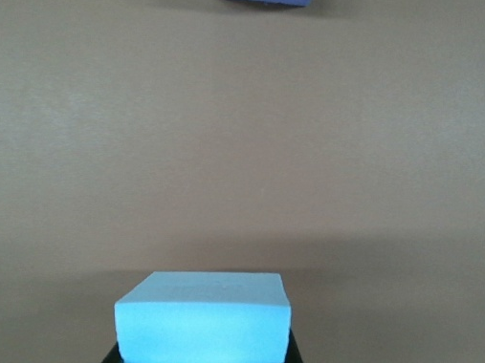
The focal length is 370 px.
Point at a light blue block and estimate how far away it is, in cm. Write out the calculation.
Location: (202, 336)
Edges: (121, 355), (284, 355)
Span in the image = 284 - 121 = 163 px
Physical span: about 5.8 cm
Depth = focal length * physical span / span in the image = 370 * 5.8 / 163 = 13.2 cm
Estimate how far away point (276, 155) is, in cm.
24.2
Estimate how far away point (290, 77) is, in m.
0.239
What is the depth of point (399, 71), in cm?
24.4
